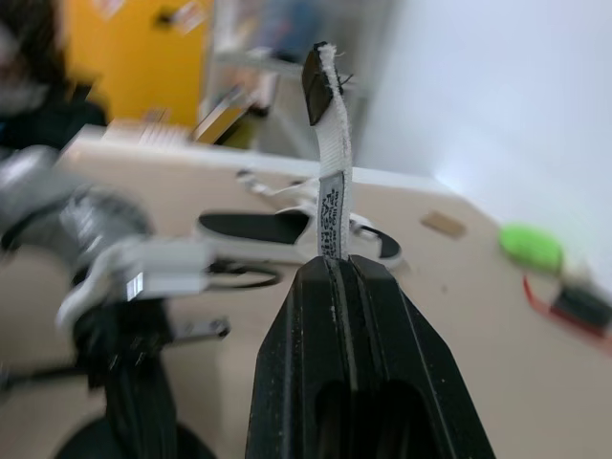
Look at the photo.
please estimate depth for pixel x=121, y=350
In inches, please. 8.1 in
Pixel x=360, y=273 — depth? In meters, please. 0.077 m
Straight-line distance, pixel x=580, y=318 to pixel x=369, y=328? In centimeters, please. 49.7 cm
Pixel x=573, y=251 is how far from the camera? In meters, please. 0.572 m
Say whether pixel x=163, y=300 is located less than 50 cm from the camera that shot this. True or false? true
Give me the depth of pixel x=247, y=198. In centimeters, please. 57.7 cm
